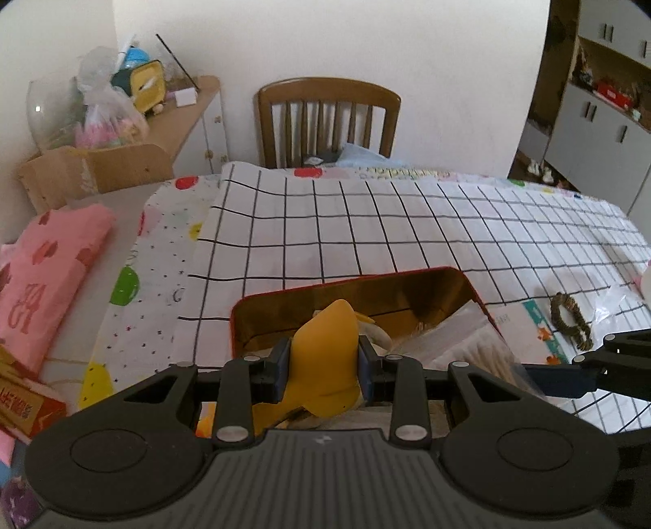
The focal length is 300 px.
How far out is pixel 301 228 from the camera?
1.146ft

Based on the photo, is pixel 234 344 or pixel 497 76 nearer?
pixel 234 344

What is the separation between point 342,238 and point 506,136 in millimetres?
1247

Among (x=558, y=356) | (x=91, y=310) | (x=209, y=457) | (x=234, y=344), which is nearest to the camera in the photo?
(x=209, y=457)

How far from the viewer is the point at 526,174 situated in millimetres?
2148

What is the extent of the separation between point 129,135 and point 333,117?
0.685 metres

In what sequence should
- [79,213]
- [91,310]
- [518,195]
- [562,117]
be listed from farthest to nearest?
1. [562,117]
2. [518,195]
3. [79,213]
4. [91,310]

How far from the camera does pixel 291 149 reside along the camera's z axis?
1014 mm

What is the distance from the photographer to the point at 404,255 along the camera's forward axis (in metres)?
0.327

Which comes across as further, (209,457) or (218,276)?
(218,276)

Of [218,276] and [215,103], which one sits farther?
[215,103]

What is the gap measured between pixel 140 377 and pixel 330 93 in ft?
3.017

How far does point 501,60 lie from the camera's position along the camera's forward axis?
0.825 meters

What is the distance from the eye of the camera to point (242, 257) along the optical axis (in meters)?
0.315

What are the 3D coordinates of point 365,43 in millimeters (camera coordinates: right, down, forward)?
(145, -755, 796)

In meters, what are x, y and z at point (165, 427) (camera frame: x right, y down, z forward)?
(-0.036, 0.036, 0.056)

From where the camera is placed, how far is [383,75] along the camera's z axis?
88.7 centimetres

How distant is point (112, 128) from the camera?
1.355 feet

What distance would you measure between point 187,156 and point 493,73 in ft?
3.768

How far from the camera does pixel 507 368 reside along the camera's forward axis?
0.147 metres

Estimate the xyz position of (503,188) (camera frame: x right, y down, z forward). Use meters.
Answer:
(0.316, -0.144, 0.449)

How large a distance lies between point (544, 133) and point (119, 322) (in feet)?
10.027

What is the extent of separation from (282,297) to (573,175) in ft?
8.976
